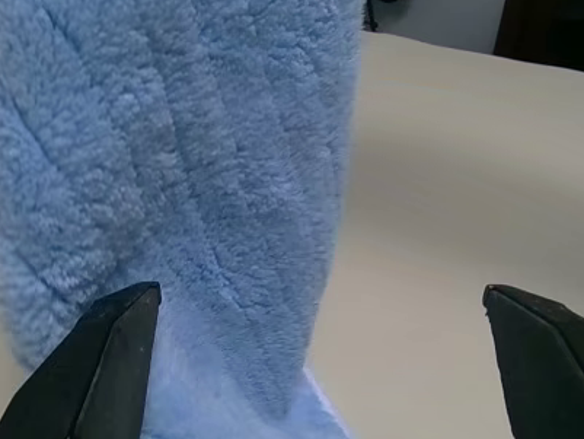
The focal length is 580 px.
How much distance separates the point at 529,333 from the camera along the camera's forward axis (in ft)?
0.326

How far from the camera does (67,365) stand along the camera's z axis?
8.3 centimetres

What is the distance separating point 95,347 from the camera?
8.7 centimetres

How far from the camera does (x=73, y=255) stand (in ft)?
0.366

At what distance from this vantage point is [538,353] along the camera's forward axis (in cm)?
9.6

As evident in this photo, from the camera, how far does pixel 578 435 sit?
8.1cm

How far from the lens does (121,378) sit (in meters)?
0.093

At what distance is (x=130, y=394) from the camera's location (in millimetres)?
97

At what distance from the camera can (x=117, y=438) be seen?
0.088 metres
